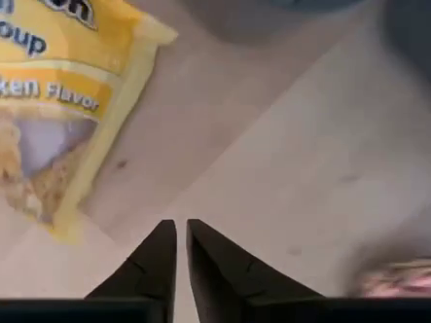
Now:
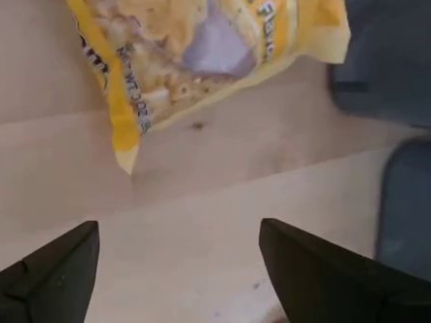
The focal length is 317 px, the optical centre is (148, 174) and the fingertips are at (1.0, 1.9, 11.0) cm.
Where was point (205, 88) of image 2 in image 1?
[61, 167]
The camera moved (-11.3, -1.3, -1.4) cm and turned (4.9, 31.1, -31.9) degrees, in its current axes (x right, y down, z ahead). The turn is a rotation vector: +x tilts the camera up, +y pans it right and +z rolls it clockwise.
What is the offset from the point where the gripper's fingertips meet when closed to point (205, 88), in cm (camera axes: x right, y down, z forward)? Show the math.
In image 1: (61, 167)
Lens distortion: small
With the camera's turn undone = (61, 167) rotated by (-4.9, -31.1, 31.9) degrees = (-153, 75)
Disparity in x = -153 - 205 = -358 px
Pixels from centre = -153 - 148 = -301 px
Depth = (focal length × move right - pixels from centre × move ahead) / disparity = (317 × (-11.3) - (-301) × (-1.4)) / (-358) = (-3582.1 - 421.4) / (-358) = -4003.5 / (-358) = 11.2 cm
Right of the camera = (x - centre x) × depth / focal length = (205 - 148) × 11.2 / 317 = 2.0 cm
Down from the camera = (y - centre y) × depth / focal length = (88 - 174) × 11.2 / 317 = -3.0 cm
From the fingertips = (right, down, depth) - fingertips = (2.0, -3.0, 11.2) - (1.0, 1.9, 11.0) = (1.0, -4.9, 0.2) cm
Would closing now pinch that exact spot? no
